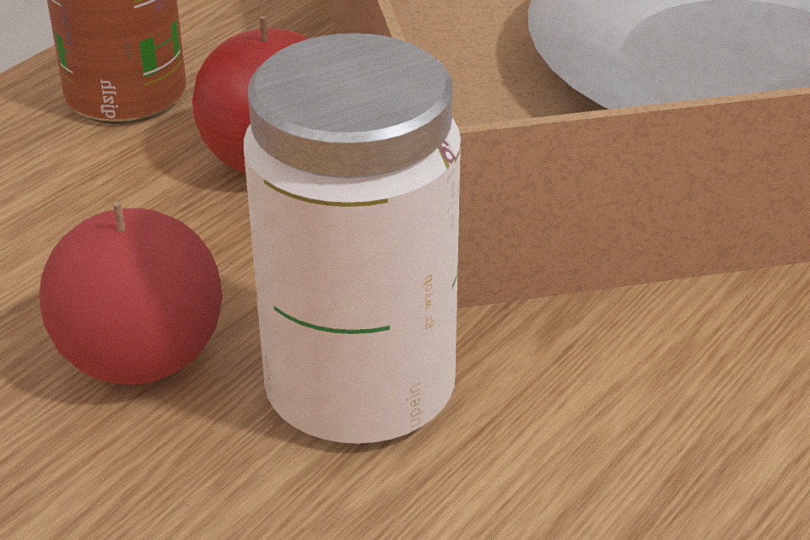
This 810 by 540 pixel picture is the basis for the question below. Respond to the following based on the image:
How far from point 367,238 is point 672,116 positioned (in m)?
0.13

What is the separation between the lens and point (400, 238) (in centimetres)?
41.7

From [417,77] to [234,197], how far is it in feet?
0.58

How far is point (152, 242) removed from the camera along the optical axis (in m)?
0.47

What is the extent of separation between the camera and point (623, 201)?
510 mm

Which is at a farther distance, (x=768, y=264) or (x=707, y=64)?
(x=707, y=64)

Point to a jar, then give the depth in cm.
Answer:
(354, 234), 41.2 cm

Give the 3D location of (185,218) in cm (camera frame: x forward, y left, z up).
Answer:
(56.9, 8.6, 2.0)

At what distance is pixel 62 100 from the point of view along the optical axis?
0.64 m

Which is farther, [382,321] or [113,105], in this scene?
[113,105]

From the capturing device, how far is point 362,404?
1.487 ft

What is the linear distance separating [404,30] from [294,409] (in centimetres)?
26.8

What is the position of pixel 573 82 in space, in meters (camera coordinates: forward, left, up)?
(0.600, -0.069, 0.077)

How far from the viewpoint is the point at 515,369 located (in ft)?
1.64

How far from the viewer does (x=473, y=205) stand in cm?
49.8

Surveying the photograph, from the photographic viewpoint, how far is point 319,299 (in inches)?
16.89

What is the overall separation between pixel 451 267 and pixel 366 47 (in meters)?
0.07
